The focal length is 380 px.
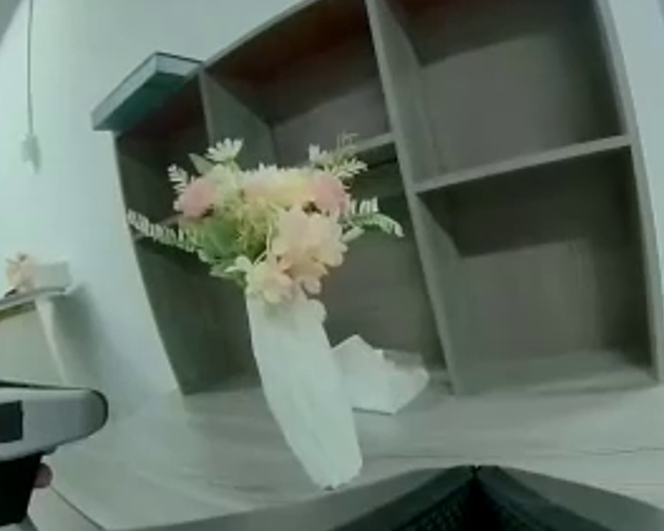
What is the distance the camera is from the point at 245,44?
0.570m

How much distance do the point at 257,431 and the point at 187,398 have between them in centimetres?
34.5

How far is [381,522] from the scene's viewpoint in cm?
7.3

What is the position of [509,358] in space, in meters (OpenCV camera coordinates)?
(0.260, 0.144, 0.521)

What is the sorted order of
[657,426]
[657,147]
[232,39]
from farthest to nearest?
[232,39]
[657,147]
[657,426]

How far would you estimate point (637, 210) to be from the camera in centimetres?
31.6

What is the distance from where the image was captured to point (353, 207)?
0.341 metres

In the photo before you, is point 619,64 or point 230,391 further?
point 230,391

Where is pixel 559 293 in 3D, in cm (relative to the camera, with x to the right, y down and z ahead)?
(31.3, 3.8, 46.5)

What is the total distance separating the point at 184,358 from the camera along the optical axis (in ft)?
2.841

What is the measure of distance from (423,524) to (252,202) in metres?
0.289

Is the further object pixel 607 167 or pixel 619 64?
pixel 607 167

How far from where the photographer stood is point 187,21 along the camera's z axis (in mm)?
807

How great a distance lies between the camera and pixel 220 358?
0.923 meters

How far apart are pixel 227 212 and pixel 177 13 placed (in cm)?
76.2

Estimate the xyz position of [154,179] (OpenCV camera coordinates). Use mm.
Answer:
(-400, -186, 879)

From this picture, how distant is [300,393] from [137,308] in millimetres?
956

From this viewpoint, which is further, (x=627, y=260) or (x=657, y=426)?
(x=627, y=260)

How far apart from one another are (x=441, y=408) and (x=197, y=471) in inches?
13.46

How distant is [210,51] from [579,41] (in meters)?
0.701

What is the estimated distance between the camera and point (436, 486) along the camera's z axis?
0.089 meters

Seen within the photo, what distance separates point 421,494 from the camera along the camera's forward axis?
0.085m

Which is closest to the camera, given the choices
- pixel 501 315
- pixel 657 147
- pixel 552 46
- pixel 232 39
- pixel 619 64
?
pixel 619 64
